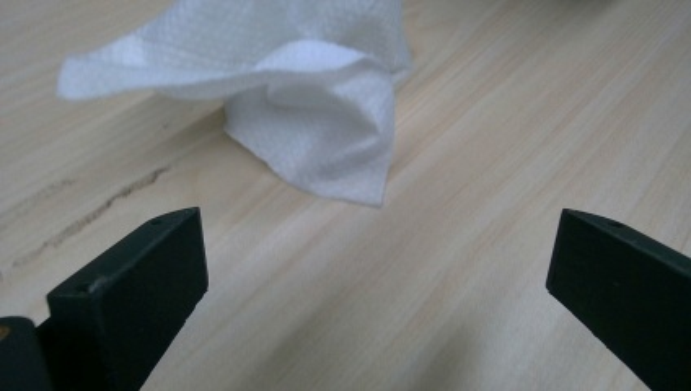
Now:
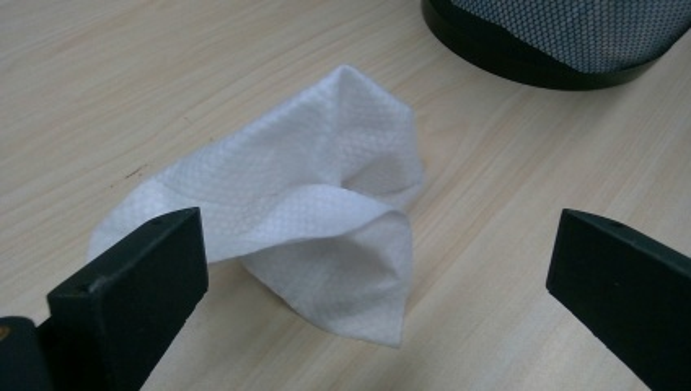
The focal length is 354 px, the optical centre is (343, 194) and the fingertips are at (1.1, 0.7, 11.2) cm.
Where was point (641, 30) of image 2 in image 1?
out of view
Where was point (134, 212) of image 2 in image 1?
[113, 62]
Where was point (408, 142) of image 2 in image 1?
[392, 10]
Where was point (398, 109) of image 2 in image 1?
out of view
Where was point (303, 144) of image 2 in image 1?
out of view
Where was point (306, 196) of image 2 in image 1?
[286, 51]
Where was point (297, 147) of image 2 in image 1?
[276, 2]
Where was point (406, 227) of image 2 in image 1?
[387, 84]
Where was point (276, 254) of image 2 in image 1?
[258, 119]
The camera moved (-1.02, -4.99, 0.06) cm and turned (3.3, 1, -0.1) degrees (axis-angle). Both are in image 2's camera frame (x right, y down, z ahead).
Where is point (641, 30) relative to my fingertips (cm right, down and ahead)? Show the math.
Same point in image 1: out of view, so can't triangulate
Depth by eye ≈ 20.8 cm
Right of the camera ≈ 17.7 cm
Down from the camera ≈ -9.8 cm
Offset = (right, down, depth) − fingertips = (17.7, -9.8, 20.8) − (1.1, 0.7, 11.2) = (16.6, -10.5, 9.6) cm
Is that point where the fingertips would close? no
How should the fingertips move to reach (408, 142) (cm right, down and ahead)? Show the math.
Same point in image 1: (392, 10)
Lens distortion: small
Without the rotation = (392, 10) rotated by (-3.3, -1, 0.1) degrees = (385, 36)
Disparity in y = 36 − 142 = -106 px
Pixels from centre = 36 − 194 = -158 px
Depth = (focal length × move down − pixels from centre × move ahead) / disparity = (354 × (-4.99) − (-158) × 0.06) / (-106) = (-1766.46 − (-9.48)) / (-106) = -1756.98 / (-106) = 16.6 cm
Right of the camera = (x − centre x) × depth / focal length = (408 − 343) × 16.6 / 354 = 3.0 cm
Down from the camera = (y − centre y) × depth / focal length = (142 − 194) × 16.6 / 354 = -2.4 cm
Offset = (right, down, depth) − fingertips = (3.0, -2.4, 16.6) − (1.1, 0.7, 11.2) = (1.9, -3.1, 5.4) cm
Is that point where the fingertips would close? no
